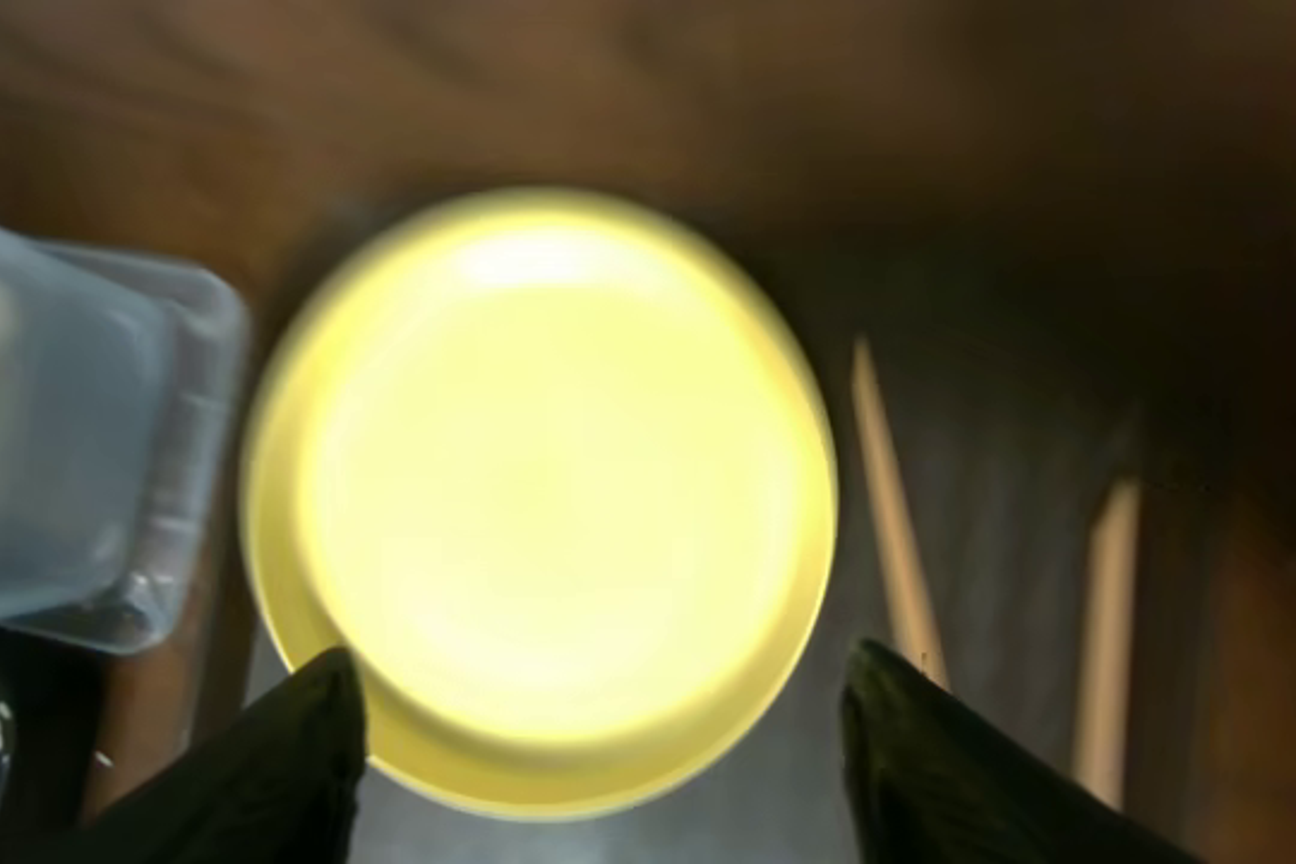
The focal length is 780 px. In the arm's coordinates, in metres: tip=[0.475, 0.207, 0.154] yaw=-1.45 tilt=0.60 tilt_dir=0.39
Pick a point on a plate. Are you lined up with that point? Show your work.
Plate: at (543, 493)
Where the gripper would land if lowered straight down: (675, 611)
Gap right in the image ≈ -0.044 m
Gap up in the image ≈ 0.038 m
Image right, in the arm's axes = (cos(yaw), sin(yaw)) = (cos(-1.45), sin(-1.45)) = (0.121, -0.993)
Image up, in the arm's axes = (-sin(yaw), cos(yaw)) = (0.993, 0.121)
Move = gap right * image right + gap up * image up = -0.044 * (0.121, -0.993) + 0.038 * (0.993, 0.121) = (0.032, 0.048) m
Goal = tip + move = (0.475, 0.207) + (0.032, 0.048) = (0.507, 0.255) m
Length of the move = sqrt(0.032^2 + 0.048^2) = 0.058 m
Lined up (within 0.02 m)? 0.058 >= 0.02, so no
